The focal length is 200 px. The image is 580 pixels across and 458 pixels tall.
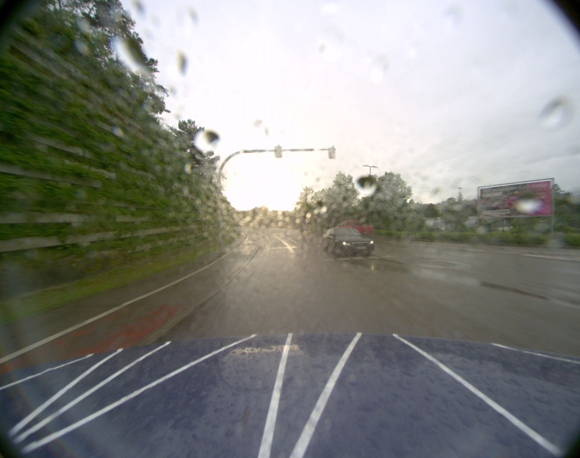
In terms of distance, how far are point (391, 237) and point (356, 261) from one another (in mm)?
12751

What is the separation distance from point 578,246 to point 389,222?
1307 centimetres

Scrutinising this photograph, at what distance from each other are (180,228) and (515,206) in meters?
20.8

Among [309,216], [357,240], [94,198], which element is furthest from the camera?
[309,216]

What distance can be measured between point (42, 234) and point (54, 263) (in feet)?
2.49

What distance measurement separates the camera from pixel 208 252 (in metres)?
12.9

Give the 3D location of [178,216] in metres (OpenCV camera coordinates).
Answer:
(-6.52, -0.86, 11.75)

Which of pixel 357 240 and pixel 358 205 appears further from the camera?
pixel 358 205

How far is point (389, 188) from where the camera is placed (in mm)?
24926

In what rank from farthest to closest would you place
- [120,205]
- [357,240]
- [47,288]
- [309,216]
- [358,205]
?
[309,216], [358,205], [357,240], [120,205], [47,288]

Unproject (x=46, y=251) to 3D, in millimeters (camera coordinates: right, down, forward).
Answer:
(-6105, 510, 5079)

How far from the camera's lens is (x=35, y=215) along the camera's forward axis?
492 cm

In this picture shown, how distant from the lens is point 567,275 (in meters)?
5.87

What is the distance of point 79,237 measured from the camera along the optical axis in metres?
5.86

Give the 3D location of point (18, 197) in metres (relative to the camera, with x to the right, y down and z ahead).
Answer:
(-6.04, -0.74, 4.50)

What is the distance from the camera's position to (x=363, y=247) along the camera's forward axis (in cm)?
972

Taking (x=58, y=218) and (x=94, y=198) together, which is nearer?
(x=58, y=218)

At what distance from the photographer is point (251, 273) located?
751 cm

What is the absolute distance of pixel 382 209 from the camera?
2425 centimetres

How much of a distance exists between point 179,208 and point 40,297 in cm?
788

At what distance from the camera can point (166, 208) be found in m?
10.8

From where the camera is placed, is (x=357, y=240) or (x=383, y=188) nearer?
(x=357, y=240)

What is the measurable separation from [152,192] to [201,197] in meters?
8.62
